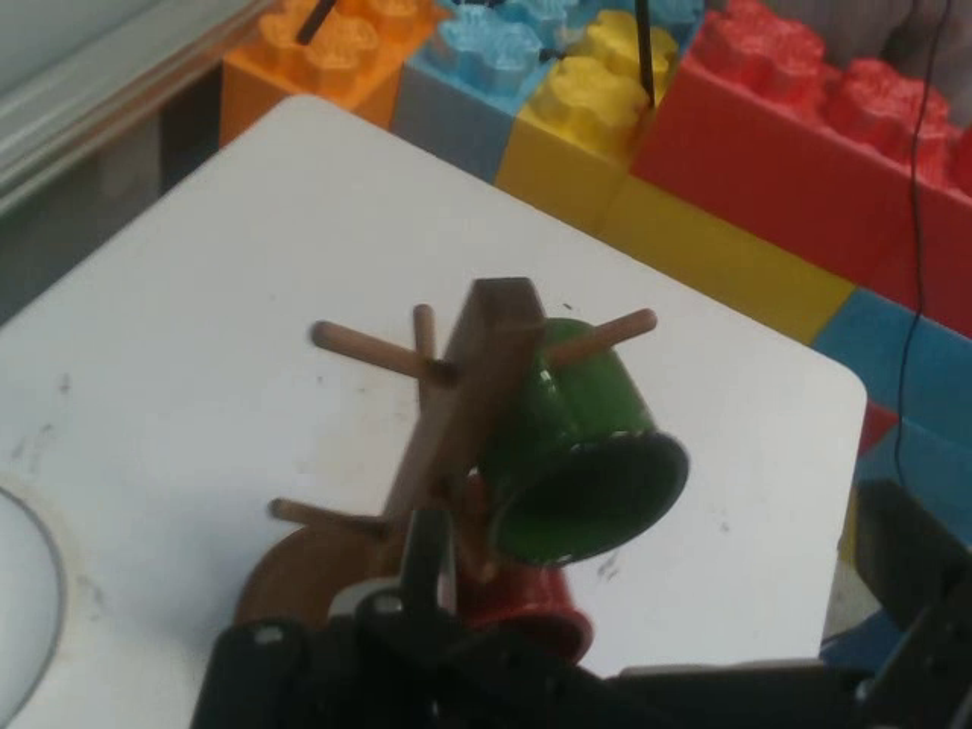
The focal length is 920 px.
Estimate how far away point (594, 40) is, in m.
1.194
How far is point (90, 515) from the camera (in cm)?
55.8
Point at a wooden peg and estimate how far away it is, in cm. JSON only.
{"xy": [602, 337], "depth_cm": 35.1}
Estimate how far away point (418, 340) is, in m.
0.413
